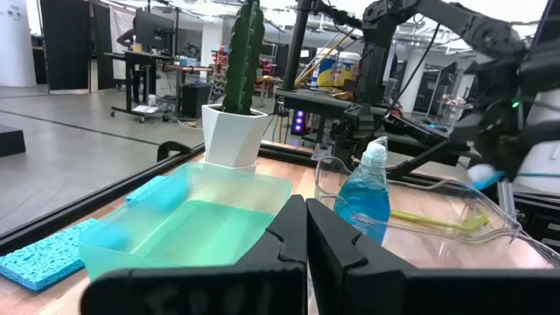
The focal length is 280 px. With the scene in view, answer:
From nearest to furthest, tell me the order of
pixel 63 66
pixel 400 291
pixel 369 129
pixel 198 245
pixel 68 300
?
pixel 400 291 → pixel 68 300 → pixel 198 245 → pixel 369 129 → pixel 63 66

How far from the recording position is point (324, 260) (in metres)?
0.075

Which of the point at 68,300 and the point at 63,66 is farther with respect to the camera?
the point at 63,66

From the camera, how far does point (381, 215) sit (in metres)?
0.378

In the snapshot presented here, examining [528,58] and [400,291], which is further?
[528,58]

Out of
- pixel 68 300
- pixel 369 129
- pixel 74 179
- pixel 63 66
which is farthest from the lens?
pixel 63 66

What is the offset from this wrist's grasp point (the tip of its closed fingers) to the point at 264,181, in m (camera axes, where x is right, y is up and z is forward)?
(-0.041, -0.018, 0.385)

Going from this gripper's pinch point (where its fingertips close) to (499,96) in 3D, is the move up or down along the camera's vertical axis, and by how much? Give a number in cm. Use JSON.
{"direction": "up", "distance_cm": 12.5}

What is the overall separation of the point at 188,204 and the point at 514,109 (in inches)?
22.29

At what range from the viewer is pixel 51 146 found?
2.608 metres

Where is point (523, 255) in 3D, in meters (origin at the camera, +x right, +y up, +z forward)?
(0.401, -0.159, 0.466)

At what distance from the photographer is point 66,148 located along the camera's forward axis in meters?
2.633

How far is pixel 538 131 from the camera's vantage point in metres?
0.458

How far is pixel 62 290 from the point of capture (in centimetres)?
28.6

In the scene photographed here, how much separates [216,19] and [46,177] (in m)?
3.383

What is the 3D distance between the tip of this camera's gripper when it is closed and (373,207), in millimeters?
292

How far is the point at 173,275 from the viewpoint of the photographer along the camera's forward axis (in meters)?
0.035

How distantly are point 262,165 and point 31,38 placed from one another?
521.2cm

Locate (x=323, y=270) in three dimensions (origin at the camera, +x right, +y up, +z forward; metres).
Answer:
(0.011, -0.030, 0.076)

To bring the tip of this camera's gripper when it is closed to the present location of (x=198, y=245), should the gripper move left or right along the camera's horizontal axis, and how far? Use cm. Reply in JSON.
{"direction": "left", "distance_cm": 12.8}

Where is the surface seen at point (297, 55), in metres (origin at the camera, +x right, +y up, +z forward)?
(0.055, 0.398, 1.073)

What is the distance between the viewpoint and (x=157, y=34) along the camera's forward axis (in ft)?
11.897

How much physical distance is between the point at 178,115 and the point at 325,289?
4.224 meters

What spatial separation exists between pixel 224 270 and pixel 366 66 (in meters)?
0.704

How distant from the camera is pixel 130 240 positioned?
34.1cm

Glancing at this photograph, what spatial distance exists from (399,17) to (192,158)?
0.573m

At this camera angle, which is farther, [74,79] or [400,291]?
[74,79]
